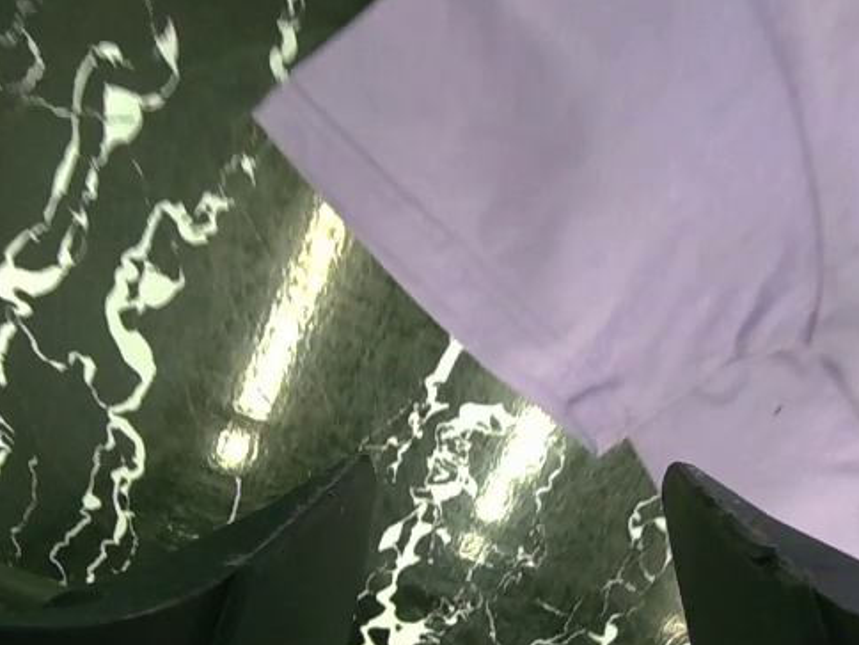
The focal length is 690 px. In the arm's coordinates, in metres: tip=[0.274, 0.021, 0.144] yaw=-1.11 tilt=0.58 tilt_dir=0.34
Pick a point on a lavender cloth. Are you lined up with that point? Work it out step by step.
Lavender cloth: at (756, 222)
Where the gripper would land: (495, 341)
Offset right in the image: about 0.092 m
Offset up in the image: about 0.048 m
Image right, in the arm's axes = (cos(yaw), sin(yaw)) = (cos(-1.11), sin(-1.11)) = (0.445, -0.896)
Image up, in the arm's axes = (-sin(yaw), cos(yaw)) = (0.896, 0.445)
Move = offset right * image right + offset up * image up = 0.092 * (0.445, -0.896) + 0.048 * (0.896, 0.445) = (0.084, -0.061) m
Goal = tip + move = (0.274, 0.021) + (0.084, -0.061) = (0.358, -0.040) m
Length of the move = sqrt(0.084^2 + (-0.061)^2) = 0.104 m
Lined up (within 0.02 m)? 0.104 >= 0.02, so no
